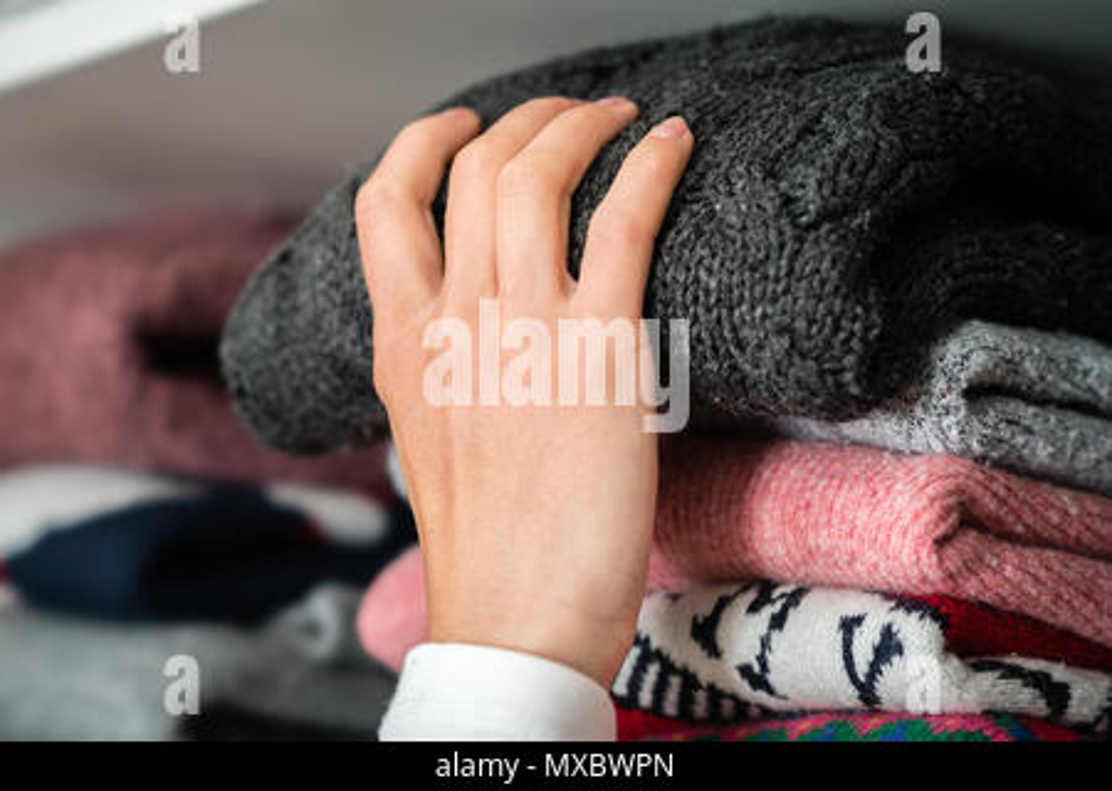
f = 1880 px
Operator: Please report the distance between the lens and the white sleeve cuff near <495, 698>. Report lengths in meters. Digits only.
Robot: 0.606
